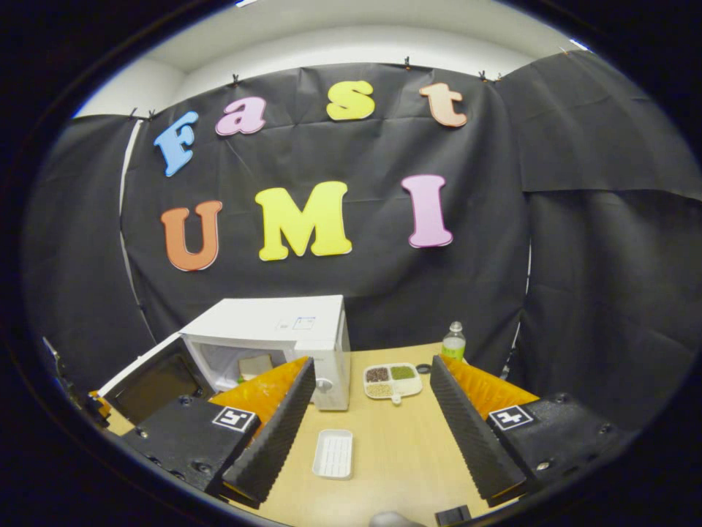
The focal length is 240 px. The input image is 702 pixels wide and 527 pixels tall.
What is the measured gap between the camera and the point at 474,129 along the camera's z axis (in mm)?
693

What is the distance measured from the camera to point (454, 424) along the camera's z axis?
0.256 feet

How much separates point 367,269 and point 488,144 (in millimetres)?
772

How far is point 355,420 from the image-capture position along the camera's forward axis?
438 millimetres

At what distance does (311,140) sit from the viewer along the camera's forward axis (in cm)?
76.4

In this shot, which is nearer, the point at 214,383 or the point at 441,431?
the point at 441,431

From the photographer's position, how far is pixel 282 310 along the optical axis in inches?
24.14

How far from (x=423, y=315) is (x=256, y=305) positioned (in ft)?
1.987

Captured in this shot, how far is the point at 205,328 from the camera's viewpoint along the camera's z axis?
1.627 ft

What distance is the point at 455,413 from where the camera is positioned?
3.16 inches

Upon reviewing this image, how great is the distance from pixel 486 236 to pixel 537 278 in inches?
12.39

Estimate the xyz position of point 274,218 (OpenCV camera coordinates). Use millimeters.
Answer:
(-285, -190, 825)

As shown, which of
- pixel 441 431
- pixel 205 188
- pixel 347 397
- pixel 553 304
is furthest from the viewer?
pixel 205 188

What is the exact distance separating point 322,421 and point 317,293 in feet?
1.700

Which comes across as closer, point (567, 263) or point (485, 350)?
point (567, 263)

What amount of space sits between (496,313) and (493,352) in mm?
249

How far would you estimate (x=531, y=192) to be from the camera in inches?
27.73

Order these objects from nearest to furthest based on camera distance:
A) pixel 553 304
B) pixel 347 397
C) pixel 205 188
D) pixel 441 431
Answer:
1. pixel 441 431
2. pixel 347 397
3. pixel 553 304
4. pixel 205 188

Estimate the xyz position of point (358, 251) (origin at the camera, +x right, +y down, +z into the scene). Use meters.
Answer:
(0.027, -0.048, 0.825)

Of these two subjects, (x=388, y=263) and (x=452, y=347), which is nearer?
(x=452, y=347)

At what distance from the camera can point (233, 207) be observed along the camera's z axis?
0.804m

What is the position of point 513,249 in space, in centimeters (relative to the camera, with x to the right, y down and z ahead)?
(65.3, -7.0, 77.8)

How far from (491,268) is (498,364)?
0.594 m
